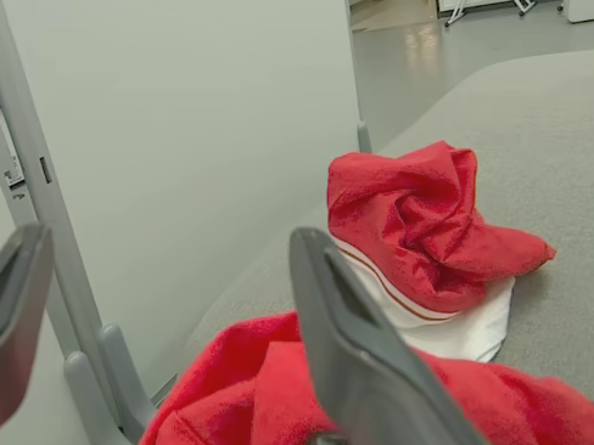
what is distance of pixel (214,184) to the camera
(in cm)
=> The depth of pixel (214,184) is 97.4 cm.
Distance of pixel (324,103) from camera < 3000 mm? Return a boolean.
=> true
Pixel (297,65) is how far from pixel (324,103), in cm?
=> Measured in 3D, the distance from pixel (324,103) to pixel (297,65) is 13.2 cm.
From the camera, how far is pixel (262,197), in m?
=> The distance from the camera to pixel (262,197) is 1.108 m.
